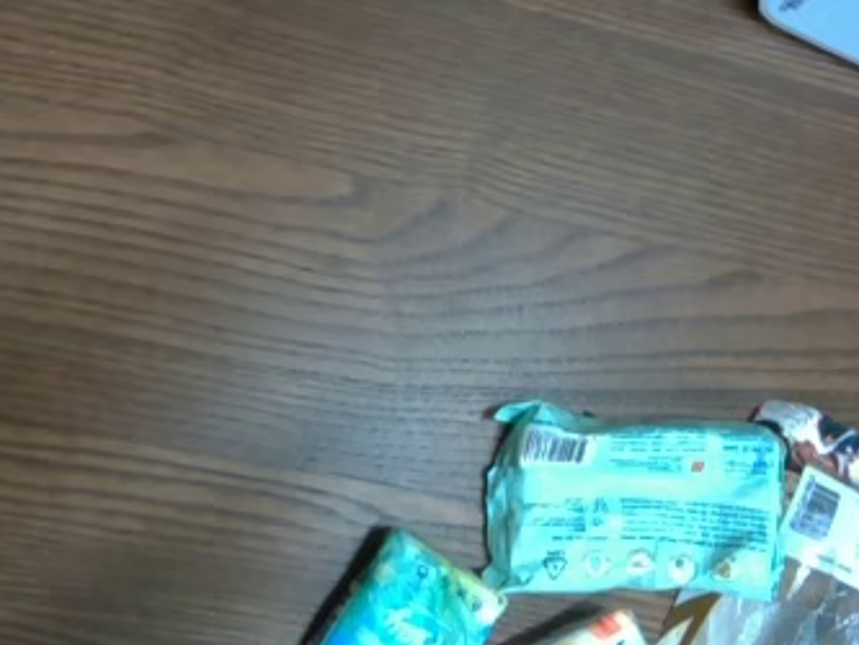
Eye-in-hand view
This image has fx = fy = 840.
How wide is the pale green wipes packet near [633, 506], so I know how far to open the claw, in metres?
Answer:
0.064
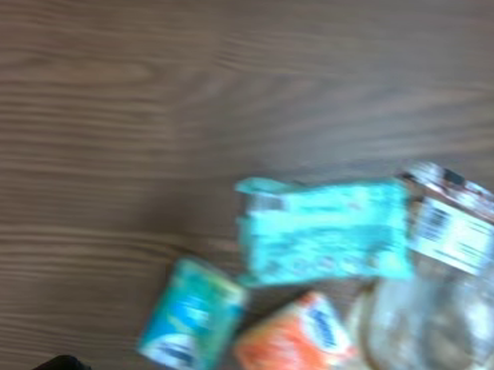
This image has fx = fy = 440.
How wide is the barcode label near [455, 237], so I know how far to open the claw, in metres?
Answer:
0.052
